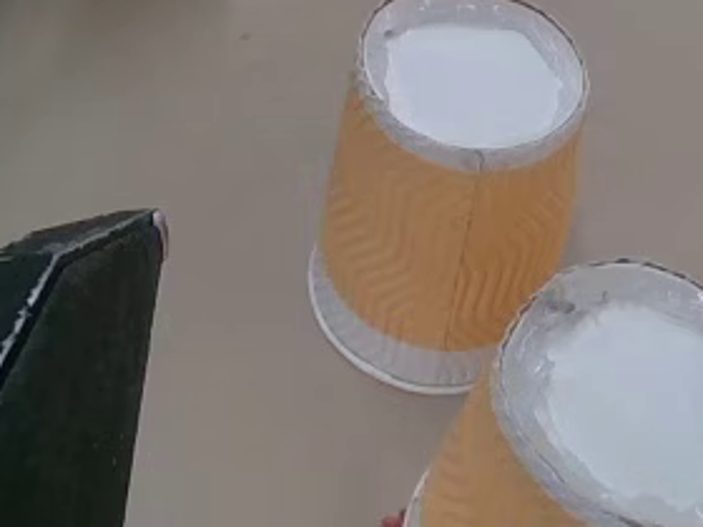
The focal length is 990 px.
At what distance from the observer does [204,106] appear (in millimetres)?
317

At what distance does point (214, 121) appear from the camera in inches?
12.33

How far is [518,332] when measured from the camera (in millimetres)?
175

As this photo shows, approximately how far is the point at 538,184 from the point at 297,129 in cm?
11.5

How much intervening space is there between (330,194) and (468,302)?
4.3cm

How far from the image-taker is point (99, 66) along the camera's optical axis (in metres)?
0.324

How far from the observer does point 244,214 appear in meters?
0.290

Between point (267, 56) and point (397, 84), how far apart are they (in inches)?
5.18

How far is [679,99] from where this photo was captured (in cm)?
33.2

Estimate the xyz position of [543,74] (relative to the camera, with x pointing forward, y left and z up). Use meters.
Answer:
(0.217, -0.043, 0.042)

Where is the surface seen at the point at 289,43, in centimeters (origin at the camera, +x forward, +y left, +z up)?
(33.8, 2.1, 7.6)

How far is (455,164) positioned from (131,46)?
16.6 centimetres

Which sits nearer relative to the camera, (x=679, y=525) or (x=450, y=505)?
(x=679, y=525)

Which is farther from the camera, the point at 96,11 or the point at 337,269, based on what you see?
the point at 96,11

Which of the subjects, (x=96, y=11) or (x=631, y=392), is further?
(x=96, y=11)

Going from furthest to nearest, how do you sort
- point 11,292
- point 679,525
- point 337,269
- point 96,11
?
point 96,11 > point 337,269 > point 679,525 > point 11,292

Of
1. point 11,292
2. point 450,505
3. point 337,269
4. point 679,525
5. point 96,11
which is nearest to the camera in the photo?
point 11,292

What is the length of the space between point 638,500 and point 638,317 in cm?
3.3

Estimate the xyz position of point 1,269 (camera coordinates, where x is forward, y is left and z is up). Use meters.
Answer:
(0.076, 0.026, 0.000)

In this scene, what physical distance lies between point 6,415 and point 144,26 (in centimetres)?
29.1

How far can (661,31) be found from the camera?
1.161 feet

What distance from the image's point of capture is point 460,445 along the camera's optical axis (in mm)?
200

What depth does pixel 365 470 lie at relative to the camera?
9.63 inches
